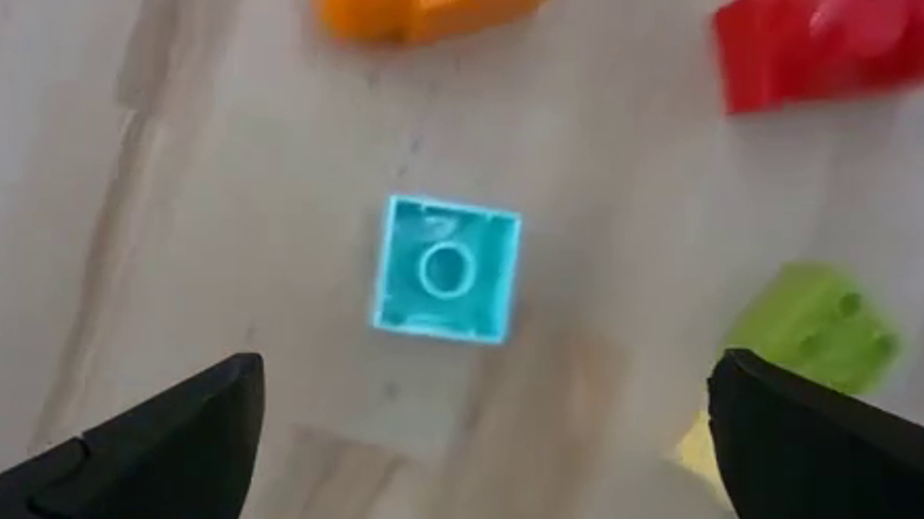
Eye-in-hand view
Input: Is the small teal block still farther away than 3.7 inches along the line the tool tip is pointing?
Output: No.
